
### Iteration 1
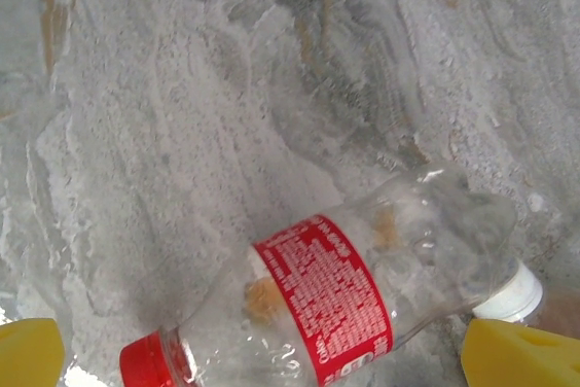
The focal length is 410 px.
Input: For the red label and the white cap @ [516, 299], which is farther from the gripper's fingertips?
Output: white cap

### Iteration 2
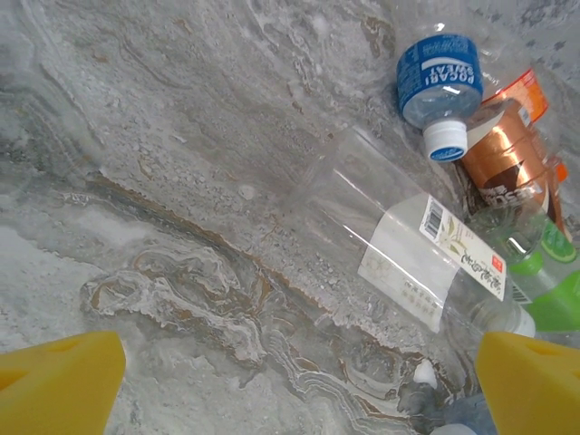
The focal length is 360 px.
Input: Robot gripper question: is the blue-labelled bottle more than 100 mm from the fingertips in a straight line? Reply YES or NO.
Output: YES
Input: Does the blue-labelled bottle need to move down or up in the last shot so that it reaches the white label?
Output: down
